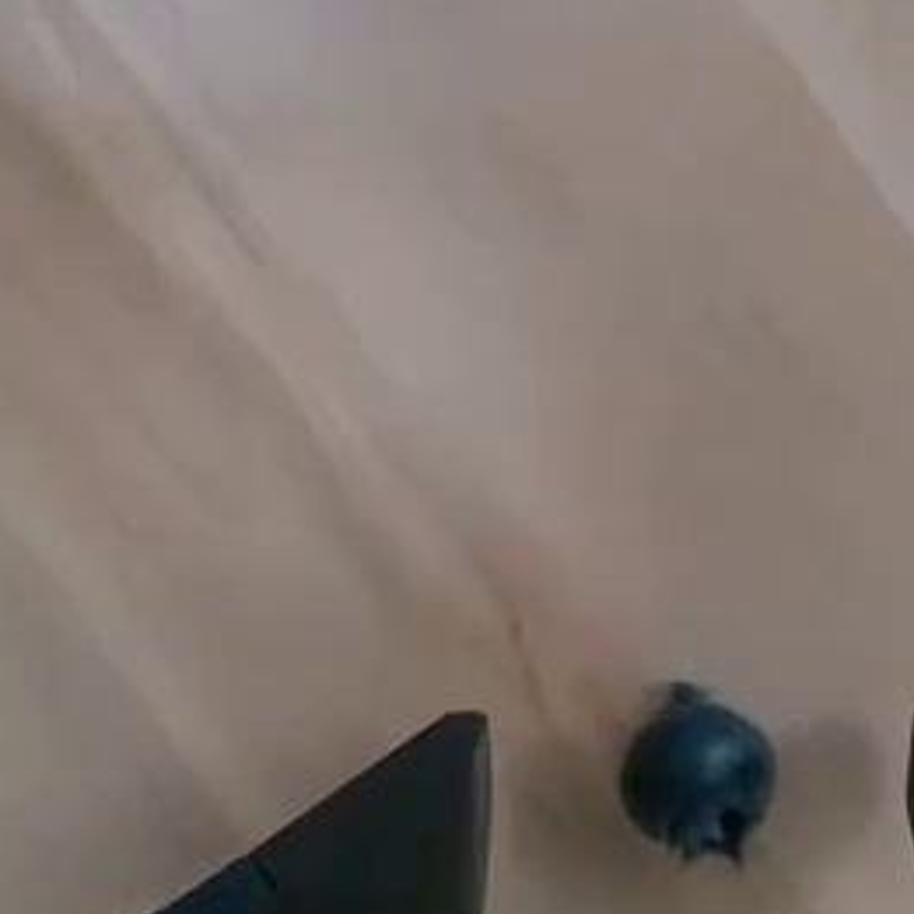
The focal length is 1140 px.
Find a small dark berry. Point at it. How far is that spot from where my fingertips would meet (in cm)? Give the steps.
Where the fingertips would meet: pixel (714, 759), depth ≈ 10.9 cm
Small dark berry: pixel (698, 772), depth ≈ 10.9 cm
Ahead = object depth − fingertip depth = 10.9 − 10.9 = 0.0 cm
Right of the fingertips ≈ -0.1 cm
Down from the fingertips ≈ 0.1 cm
Distance = √(ahead² + right² + down²) = √(0.0² + (-0.1)² + 0.1²) = 0.1 cm
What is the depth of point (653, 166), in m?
0.108
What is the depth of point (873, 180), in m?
0.107
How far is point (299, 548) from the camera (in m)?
0.114
